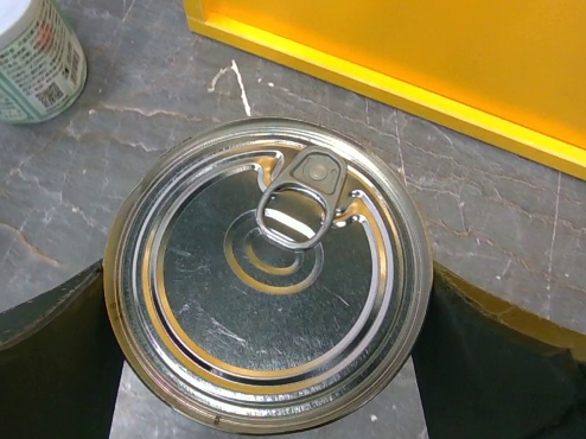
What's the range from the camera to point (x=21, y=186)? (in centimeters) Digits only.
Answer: 24
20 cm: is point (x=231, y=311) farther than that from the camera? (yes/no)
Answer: no
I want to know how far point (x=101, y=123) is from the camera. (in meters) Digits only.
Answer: 0.26
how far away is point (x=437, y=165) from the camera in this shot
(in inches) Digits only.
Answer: 10
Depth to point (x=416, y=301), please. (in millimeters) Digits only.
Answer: 115
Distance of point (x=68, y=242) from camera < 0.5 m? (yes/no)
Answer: yes
